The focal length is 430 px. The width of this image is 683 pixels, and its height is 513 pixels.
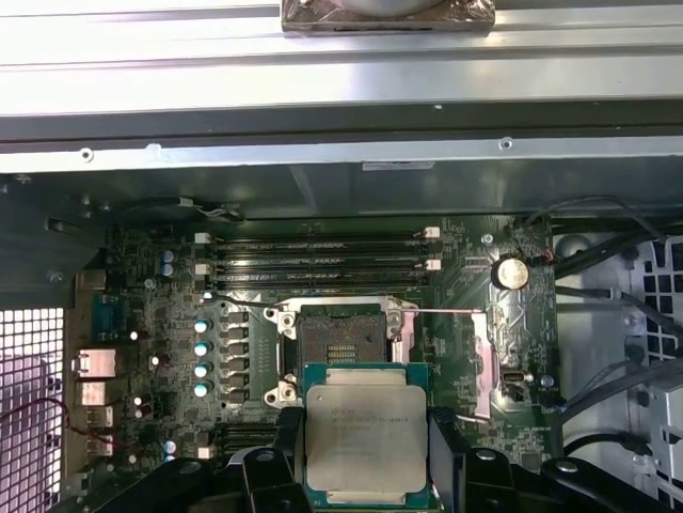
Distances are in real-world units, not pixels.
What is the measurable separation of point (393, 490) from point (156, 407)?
186mm

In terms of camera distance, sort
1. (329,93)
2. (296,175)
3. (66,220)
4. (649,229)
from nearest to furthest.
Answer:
(296,175) < (66,220) < (649,229) < (329,93)

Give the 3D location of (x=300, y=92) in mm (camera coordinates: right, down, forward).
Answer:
(-28, -124, 310)

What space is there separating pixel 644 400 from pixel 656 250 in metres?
0.102

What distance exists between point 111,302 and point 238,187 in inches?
5.34

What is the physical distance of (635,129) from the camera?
0.446ft

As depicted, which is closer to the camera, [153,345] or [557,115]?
[557,115]

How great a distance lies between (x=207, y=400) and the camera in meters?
0.280

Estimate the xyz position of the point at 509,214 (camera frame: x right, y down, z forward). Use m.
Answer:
(0.115, -0.032, 0.285)

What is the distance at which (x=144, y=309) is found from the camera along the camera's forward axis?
0.935 feet

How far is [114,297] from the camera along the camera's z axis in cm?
28.5

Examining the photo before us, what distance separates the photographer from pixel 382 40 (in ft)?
1.022

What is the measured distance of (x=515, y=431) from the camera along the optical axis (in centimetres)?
27.5

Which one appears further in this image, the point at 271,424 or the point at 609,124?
the point at 271,424

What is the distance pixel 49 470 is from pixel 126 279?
118 mm

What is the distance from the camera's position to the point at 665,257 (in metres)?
0.264

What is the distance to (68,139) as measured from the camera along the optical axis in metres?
0.140

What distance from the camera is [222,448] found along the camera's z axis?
27.1 centimetres

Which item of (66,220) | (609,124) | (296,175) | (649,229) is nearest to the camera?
(609,124)

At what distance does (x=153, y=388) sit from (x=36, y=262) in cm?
11.7

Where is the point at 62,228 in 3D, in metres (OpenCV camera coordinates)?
(-0.137, -0.016, 0.207)

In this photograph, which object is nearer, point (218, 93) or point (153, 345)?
point (153, 345)

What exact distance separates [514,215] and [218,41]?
0.249m
